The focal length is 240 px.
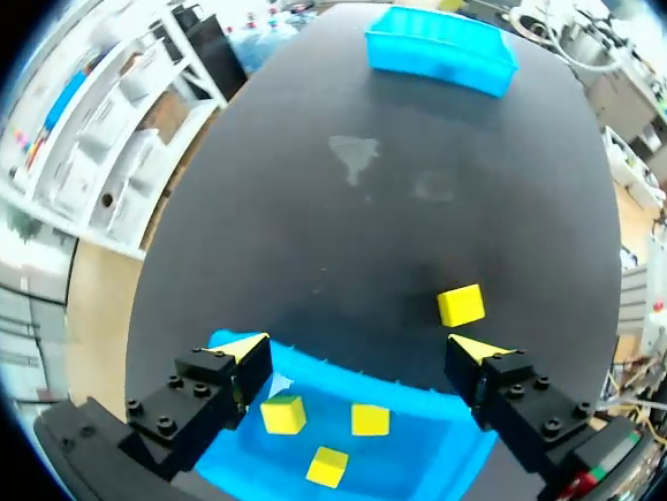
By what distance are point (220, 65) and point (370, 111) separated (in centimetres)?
160.1

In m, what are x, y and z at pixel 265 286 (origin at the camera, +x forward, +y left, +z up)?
(0.242, 0.070, -0.036)

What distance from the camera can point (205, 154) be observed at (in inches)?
12.29

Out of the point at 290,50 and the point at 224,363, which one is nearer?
the point at 224,363

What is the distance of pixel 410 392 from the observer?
157mm

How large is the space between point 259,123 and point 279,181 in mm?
118

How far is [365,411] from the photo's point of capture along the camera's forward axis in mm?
165

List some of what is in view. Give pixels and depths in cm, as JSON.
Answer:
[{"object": "loose yellow cube", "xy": [461, 305], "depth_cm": 17.6}]

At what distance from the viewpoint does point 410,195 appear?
0.24 m

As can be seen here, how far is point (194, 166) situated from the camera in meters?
0.31

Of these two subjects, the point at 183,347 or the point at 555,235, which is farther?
the point at 183,347

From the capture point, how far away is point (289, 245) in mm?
248

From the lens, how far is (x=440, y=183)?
23.6 cm

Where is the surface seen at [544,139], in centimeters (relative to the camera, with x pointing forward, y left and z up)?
(22.6, -30.3, 16.6)

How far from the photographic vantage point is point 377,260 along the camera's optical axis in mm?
227

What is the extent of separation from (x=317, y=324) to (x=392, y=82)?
1.120ft

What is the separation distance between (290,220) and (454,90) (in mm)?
303

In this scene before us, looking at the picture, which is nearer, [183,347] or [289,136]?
[183,347]
